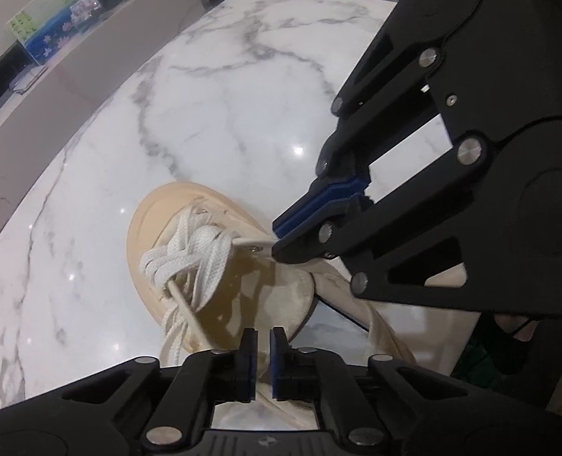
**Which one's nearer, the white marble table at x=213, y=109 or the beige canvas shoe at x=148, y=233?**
The beige canvas shoe

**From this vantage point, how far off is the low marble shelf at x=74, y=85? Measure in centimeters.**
118.0 cm

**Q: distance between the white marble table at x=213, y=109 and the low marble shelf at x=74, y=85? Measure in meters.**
1.205 m

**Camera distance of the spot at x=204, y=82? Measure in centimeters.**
43.1 cm

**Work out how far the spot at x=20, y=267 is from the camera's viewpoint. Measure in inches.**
14.2 in

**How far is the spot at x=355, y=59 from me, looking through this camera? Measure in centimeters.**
37.8 cm

